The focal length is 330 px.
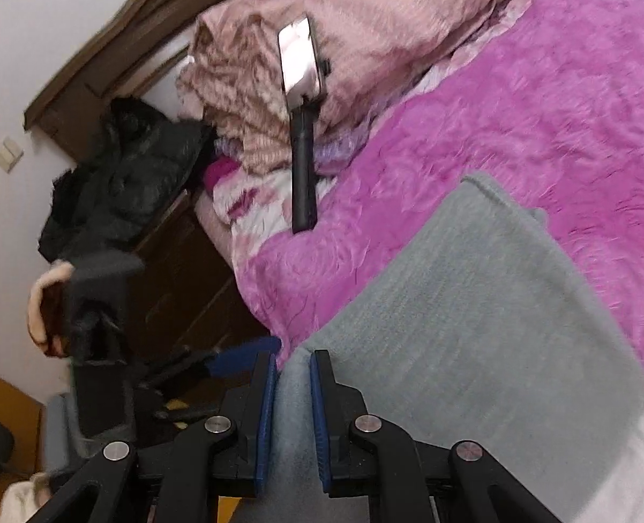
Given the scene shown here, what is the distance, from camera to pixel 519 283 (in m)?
0.122

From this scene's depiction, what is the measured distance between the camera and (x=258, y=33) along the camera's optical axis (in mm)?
461

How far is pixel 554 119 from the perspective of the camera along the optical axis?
0.271 m

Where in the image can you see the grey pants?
(480,323)

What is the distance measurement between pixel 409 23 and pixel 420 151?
262 millimetres

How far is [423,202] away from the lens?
29.9cm

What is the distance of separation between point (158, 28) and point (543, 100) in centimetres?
96.5

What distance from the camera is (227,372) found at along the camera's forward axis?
0.694 feet

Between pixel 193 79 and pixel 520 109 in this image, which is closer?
pixel 520 109

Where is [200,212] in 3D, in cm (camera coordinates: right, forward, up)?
(-24.4, 62.7, 10.1)

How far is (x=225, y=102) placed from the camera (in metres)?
0.573

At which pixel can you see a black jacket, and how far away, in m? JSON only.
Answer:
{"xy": [121, 183], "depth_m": 0.585}

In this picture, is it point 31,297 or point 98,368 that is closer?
point 98,368

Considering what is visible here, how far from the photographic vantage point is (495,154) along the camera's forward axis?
287 mm

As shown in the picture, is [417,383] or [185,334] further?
[185,334]

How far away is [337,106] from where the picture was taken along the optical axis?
0.419 meters

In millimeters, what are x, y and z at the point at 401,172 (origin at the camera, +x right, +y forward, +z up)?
(86, 339, 96)

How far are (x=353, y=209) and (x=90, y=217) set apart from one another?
572 millimetres

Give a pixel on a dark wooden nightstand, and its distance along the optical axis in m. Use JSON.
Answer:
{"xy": [185, 281], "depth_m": 0.674}

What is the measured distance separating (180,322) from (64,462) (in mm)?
660
